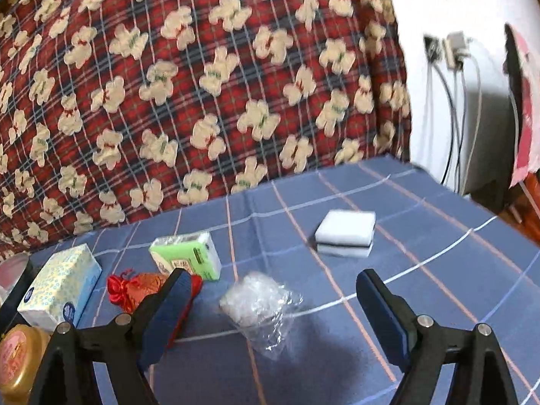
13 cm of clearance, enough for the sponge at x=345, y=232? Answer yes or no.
yes
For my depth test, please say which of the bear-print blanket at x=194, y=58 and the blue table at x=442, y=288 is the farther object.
The bear-print blanket, I'd say.
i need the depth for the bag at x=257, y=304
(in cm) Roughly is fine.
18 cm, roughly.
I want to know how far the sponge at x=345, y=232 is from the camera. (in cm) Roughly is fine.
Maybe 23 cm.
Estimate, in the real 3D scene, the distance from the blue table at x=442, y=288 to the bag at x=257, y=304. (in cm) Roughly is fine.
Around 17 cm.
